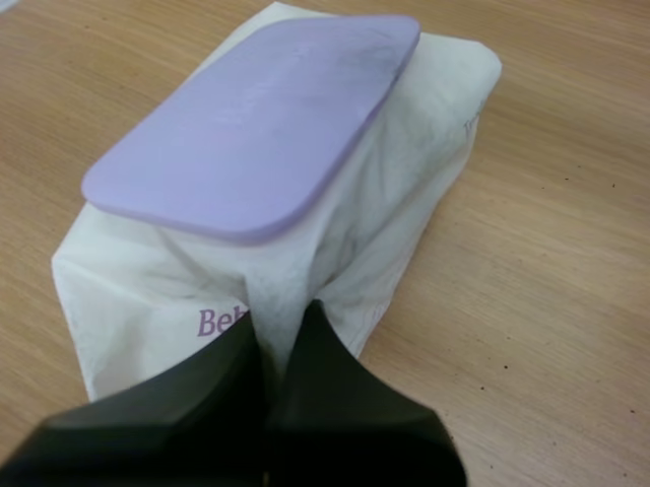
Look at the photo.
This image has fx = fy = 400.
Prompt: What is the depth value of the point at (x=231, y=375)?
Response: 3.0 inches

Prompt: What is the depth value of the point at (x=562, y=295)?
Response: 7.1 inches

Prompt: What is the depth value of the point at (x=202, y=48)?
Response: 10.0 inches

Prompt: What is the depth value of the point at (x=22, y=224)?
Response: 7.5 inches

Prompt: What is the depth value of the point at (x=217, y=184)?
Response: 3.8 inches

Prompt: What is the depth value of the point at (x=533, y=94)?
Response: 9.3 inches

